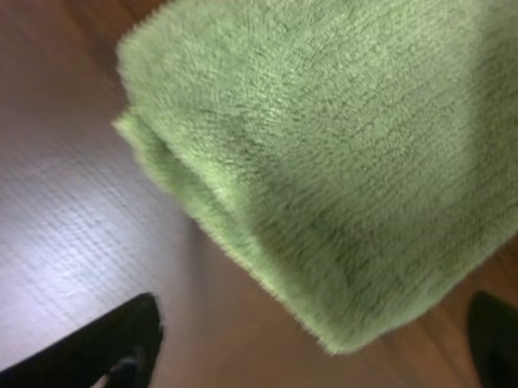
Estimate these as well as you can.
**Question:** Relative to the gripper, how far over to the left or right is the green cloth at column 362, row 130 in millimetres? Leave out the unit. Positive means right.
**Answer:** 20

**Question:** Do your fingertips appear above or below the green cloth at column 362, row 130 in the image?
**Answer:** below

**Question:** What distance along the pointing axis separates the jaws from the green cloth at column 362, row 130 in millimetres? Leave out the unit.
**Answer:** 54

